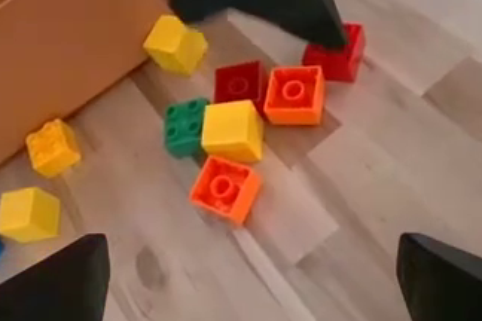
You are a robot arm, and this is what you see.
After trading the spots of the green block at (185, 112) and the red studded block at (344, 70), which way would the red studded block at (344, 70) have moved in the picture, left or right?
left

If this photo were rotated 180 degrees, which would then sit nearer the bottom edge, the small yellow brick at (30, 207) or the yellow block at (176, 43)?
the yellow block

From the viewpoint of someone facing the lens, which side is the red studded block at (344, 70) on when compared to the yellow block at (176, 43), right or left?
left

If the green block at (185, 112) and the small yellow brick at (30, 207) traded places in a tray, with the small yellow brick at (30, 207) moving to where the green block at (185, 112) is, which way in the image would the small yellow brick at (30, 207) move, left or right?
right

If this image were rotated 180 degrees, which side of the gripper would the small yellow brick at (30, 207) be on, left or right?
right

